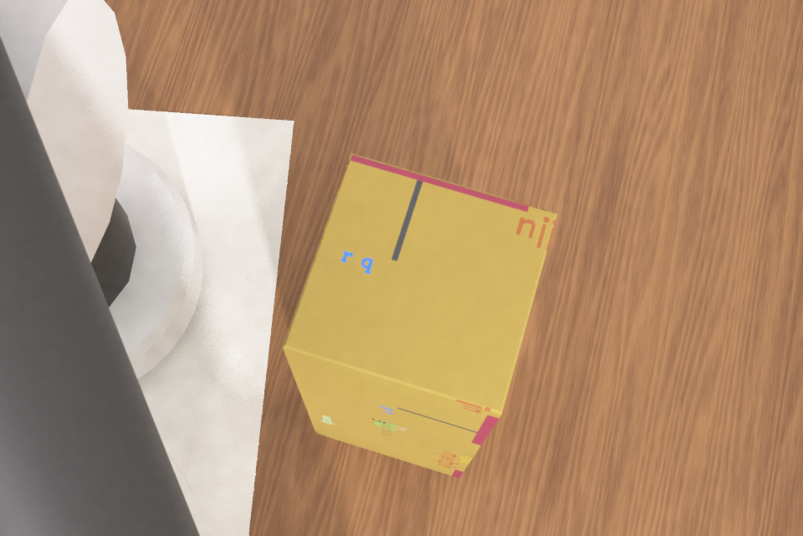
- camera range to the box at 415,313: 344 mm.
- the point at 154,370 distance to camera: 526 mm.
- the box at 415,313 to the point at 175,291 dist: 197 mm.
- the point at 191,2 camera range: 593 mm.
